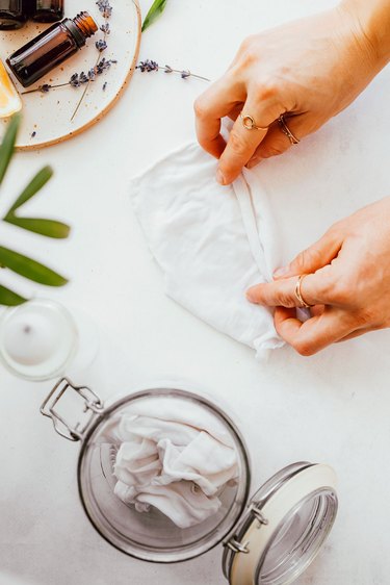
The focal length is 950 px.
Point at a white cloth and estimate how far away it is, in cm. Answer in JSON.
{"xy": [211, 242], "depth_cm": 71.4}
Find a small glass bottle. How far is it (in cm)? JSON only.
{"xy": [51, 48], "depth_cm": 69.9}
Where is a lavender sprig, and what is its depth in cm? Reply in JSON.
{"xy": [77, 77], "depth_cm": 71.1}
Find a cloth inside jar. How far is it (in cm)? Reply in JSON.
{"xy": [173, 459], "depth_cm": 64.9}
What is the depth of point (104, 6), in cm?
70.9
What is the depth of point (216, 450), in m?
0.655
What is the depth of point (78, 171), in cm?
72.4
